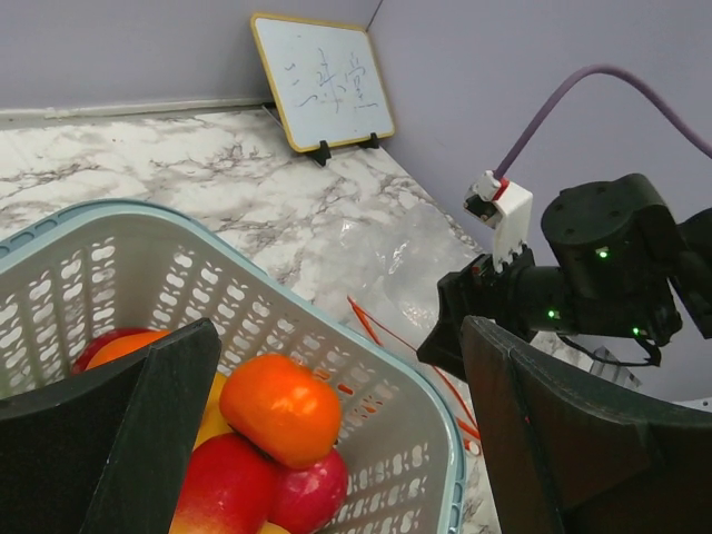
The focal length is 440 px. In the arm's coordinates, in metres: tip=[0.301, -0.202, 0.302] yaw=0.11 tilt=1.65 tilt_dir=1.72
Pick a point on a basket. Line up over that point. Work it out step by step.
Basket: at (102, 266)
Spot straight below the gripper: (220, 480)
Gap right in the image ~ -0.109 m
Gap up in the image ~ 0.119 m
Image right, in the arm's axes = (cos(yaw), sin(yaw)) = (cos(0.11), sin(0.11)) = (0.994, 0.110)
Image up, in the arm's axes = (-sin(yaw), cos(yaw)) = (-0.110, 0.994)
Move = gap right * image right + gap up * image up = -0.109 * (0.994, 0.110) + 0.119 * (-0.110, 0.994) = (-0.121, 0.106) m
Target = tip + move = (0.301, -0.202) + (-0.121, 0.106) = (0.180, -0.096) m
Distance to move = sqrt((-0.121)**2 + 0.106**2) = 0.161 m
Lined up already (within 0.02 m)? 0.161 >= 0.02, so no
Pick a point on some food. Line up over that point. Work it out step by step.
Food: at (275, 403)
Spot straight below the gripper: (220, 480)
Gap right in the image ~ 0.021 m
Gap up in the image ~ 0.045 m
Image right, in the arm's axes = (cos(yaw), sin(yaw)) = (cos(0.11), sin(0.11)) = (0.994, 0.110)
Image up, in the arm's axes = (-sin(yaw), cos(yaw)) = (-0.110, 0.994)
Move = gap right * image right + gap up * image up = 0.021 * (0.994, 0.110) + 0.045 * (-0.110, 0.994) = (0.016, 0.047) m
Target = tip + move = (0.301, -0.202) + (0.016, 0.047) = (0.317, -0.155) m
Distance to move = sqrt(0.016**2 + 0.047**2) = 0.050 m
Lined up already (within 0.02 m)? 0.050 >= 0.02, so no
